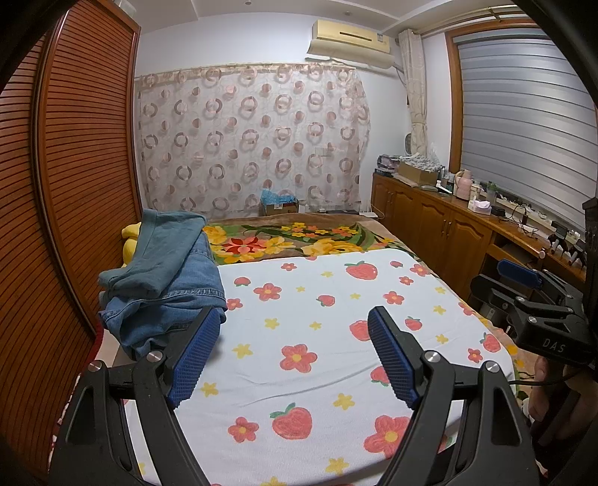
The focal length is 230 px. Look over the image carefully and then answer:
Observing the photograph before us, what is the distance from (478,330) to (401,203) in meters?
1.716

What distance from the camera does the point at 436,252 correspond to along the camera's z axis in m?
1.444

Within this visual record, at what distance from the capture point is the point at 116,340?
510 mm

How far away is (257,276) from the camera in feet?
1.583

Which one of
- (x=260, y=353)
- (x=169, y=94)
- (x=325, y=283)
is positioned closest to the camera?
(x=260, y=353)

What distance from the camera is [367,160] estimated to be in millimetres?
2135

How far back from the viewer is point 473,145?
1.301 m

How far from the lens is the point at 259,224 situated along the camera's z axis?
1.463 metres

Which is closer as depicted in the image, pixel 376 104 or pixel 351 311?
pixel 351 311

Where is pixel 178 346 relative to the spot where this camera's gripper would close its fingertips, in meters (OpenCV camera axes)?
(-0.044, 0.001, -0.055)

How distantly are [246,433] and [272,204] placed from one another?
1.909 meters

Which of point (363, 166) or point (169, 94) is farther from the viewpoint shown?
point (363, 166)

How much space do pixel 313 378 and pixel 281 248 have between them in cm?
94.2

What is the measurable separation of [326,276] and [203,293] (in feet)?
0.900

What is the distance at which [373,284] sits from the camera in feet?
1.500

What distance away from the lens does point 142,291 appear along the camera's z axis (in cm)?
23.9

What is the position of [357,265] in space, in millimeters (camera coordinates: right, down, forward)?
(153, 29, 523)

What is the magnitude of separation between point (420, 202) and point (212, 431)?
73.55 inches

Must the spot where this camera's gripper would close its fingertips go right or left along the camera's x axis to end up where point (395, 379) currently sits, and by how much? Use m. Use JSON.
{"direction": "right", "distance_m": 0.040}

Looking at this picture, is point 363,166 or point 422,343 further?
point 363,166

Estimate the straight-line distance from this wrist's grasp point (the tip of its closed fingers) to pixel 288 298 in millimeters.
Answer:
295

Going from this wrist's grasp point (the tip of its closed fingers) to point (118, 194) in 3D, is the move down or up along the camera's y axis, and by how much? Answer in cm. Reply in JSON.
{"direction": "up", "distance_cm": 32.4}

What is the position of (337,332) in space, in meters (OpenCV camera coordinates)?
(0.071, 0.124, 0.342)

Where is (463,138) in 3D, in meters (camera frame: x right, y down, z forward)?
(1.462, -0.983, 1.387)

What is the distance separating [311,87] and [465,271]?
1982 millimetres

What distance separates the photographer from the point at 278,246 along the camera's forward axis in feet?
3.977

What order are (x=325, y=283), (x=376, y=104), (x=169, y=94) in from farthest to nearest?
(x=376, y=104), (x=169, y=94), (x=325, y=283)
